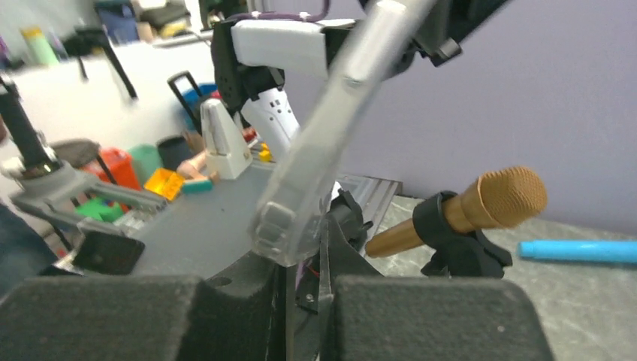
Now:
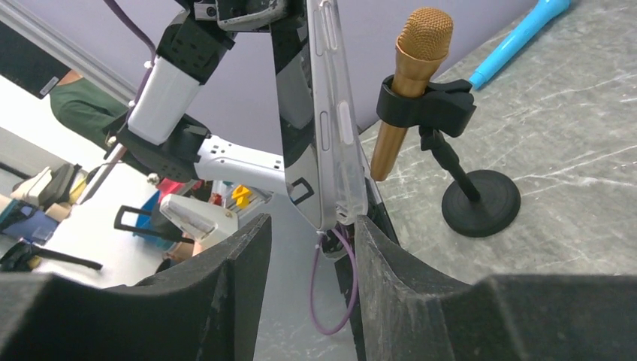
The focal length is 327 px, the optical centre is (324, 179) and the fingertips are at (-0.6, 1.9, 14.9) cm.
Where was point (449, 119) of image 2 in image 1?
[464, 271]
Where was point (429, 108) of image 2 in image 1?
[457, 248]
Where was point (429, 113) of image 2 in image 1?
[453, 252]
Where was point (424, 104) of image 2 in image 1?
[456, 242]
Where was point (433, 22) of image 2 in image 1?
[526, 192]
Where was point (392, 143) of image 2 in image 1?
[405, 241]
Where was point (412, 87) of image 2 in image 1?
[458, 220]
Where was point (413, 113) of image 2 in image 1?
[440, 240]
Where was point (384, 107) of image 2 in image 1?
[421, 212]
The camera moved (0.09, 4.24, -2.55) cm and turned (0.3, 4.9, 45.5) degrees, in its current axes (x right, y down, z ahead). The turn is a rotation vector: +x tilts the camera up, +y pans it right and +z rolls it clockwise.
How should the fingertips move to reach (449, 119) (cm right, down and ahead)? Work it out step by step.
Same point in image 1: (464, 271)
Lens distortion: small
Corrected for the turn = (464, 271) rotated by (-0.3, -4.9, -45.5) degrees = (458, 157)
Parallax in y = 157 − 119 = 38 px
Pixels from centre = 157 − 179 = -22 px
Depth = (focal length × move down − pixels from centre × move ahead) ÷ parallax = (327 × 4.24 − (-22) × (-2.55)) ÷ 38 = (1386.48 − 56.1) ÷ 38 = 1330.38 ÷ 38 = 35.0 cm
Right of the camera = (x − centre x) × depth ÷ focal length = (449 − 324) × 35.0 ÷ 327 = 13.4 cm
Down from the camera = (y − centre y) × depth ÷ focal length = (119 − 179) × 35.0 ÷ 327 = -6.4 cm
From the fingertips = (right, down, depth) − fingertips = (13.4, -6.4, 35.0) − (-0.6, 1.9, 14.9) = (14.0, -8.3, 20.1) cm
If I closed now, would that point be between the fingertips? no
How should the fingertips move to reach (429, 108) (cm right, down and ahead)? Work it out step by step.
Same point in image 1: (457, 248)
Lens distortion: small
Corrected for the turn = (457, 248) rotated by (-0.3, -4.9, -45.5) degrees = (438, 146)
Parallax in y = 146 − 108 = 38 px
Pixels from centre = 146 − 179 = -33 px
Depth = (focal length × move down − pixels from centre × move ahead) ÷ parallax = (327 × 4.24 − (-33) × (-2.55)) ÷ 38 = (1386.48 − 84.15) ÷ 38 = 1302.33 ÷ 38 = 34.3 cm
Right of the camera = (x − centre x) × depth ÷ focal length = (429 − 324) × 34.3 ÷ 327 = 11.0 cm
Down from the camera = (y − centre y) × depth ÷ focal length = (108 − 179) × 34.3 ÷ 327 = -7.4 cm
From the fingertips = (right, down, depth) − fingertips = (11.0, -7.4, 34.3) − (-0.6, 1.9, 14.9) = (11.6, -9.3, 19.4) cm
If I closed now, would that point be between the fingertips? no
